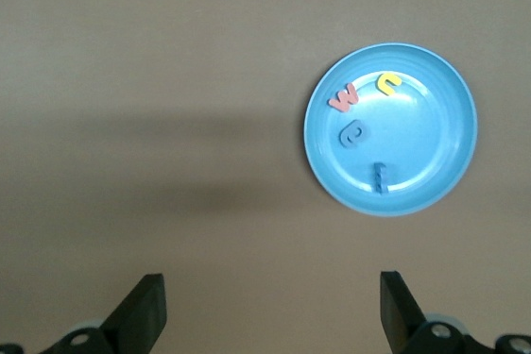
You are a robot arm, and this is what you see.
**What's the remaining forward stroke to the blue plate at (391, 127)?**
About 10.9 in.

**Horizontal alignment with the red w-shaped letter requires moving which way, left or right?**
Right.

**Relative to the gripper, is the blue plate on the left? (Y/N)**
N.

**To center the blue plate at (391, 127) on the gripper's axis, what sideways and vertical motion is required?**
Right by 4.9 in and up by 1.9 in.

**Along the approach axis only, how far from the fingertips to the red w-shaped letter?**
About 10.6 in.

